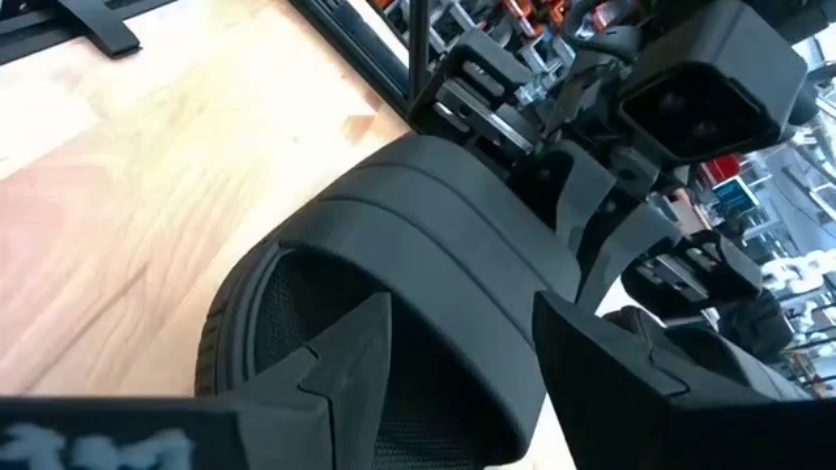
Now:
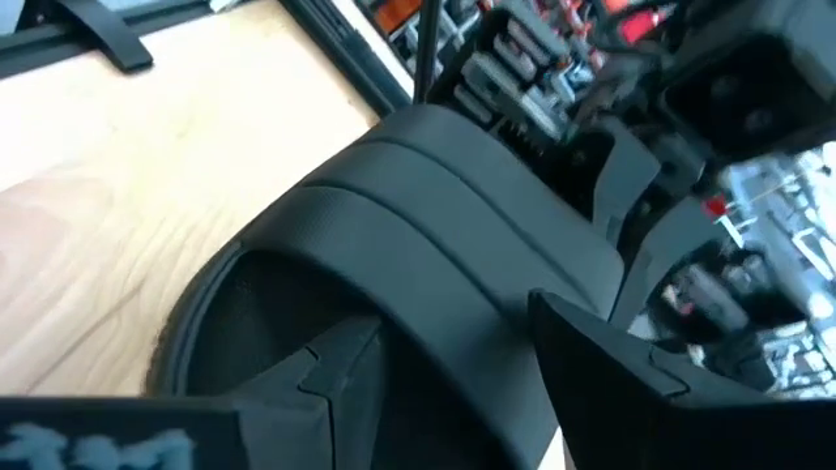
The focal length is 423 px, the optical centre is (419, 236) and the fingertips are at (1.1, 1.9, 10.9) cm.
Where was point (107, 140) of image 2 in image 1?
[100, 125]
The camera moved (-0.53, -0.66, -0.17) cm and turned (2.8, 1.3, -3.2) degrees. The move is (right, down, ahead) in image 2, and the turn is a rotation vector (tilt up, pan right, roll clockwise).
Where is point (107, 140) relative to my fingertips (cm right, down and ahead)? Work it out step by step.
In image 1: (100, 125)
Lens distortion: small
Without the rotation = (100, 125) rotated by (-2.8, -1.3, 3.2) degrees = (95, 127)
Disparity in y = 127 - 140 = -13 px
Pixels from centre = 127 - 236 = -109 px
Depth = (focal length * move down - pixels from centre * move ahead) / disparity = (423 * (-0.66) - (-109) * (-0.17)) / (-13) = (-279.18 - 18.53) / (-13) = -297.71 / (-13) = 22.9 cm
Right of the camera ~ -17.1 cm
Down from the camera ~ -5.3 cm
From the fingertips = (right, down, depth) - fingertips = (-17.1, -5.3, 22.9) - (1.1, 1.9, 10.9) = (-18.2, -7.2, 12.0) cm
If I closed now, would that point be between the fingertips? no
